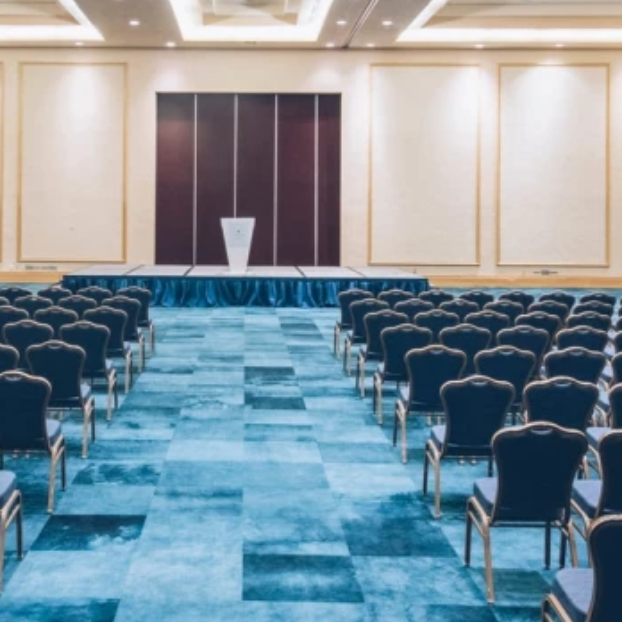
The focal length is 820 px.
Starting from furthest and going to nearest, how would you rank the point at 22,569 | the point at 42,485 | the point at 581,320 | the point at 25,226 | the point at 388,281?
the point at 25,226, the point at 388,281, the point at 581,320, the point at 42,485, the point at 22,569

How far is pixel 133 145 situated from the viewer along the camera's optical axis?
16.3 metres

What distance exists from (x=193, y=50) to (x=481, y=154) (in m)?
6.28

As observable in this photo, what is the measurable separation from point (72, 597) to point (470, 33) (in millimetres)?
14750

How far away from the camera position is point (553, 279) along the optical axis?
57.1 feet

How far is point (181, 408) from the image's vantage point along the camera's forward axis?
7.13 m

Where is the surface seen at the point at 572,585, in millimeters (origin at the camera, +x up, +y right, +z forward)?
(-995, 950, 3311)

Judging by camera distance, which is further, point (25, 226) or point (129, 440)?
point (25, 226)

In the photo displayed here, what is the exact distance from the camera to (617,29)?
1625 centimetres

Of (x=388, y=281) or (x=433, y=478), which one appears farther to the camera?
(x=388, y=281)

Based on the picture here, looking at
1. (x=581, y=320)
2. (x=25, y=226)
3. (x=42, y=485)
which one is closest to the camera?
(x=42, y=485)

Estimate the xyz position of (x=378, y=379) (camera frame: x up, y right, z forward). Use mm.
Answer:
(-540, 525, 6919)

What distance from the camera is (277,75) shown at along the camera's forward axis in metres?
16.5

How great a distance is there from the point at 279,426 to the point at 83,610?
309 centimetres

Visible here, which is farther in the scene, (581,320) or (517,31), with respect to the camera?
(517,31)

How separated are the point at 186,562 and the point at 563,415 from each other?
2.40 meters

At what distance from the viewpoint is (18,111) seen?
15.9m

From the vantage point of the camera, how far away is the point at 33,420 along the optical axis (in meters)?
4.83

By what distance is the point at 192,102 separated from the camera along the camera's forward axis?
1649cm

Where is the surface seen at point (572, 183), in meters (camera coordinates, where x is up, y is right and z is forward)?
(2.66, 5.28, 17.22)

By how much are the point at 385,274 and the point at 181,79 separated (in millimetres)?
5958

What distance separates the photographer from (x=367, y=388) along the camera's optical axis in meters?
8.00

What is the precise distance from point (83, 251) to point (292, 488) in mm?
12256
